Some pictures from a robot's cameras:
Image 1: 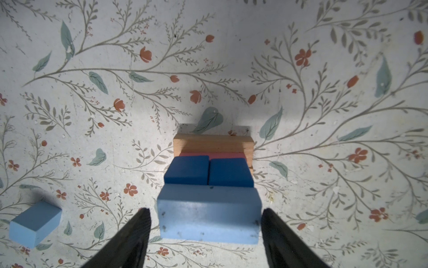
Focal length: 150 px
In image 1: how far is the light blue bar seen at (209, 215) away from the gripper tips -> 12 mm
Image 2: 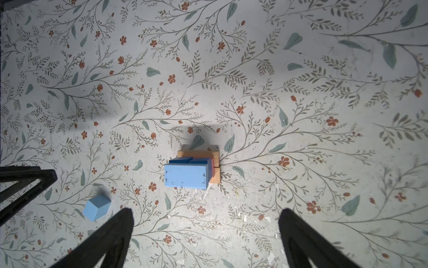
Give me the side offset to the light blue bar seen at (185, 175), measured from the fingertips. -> 26 mm left
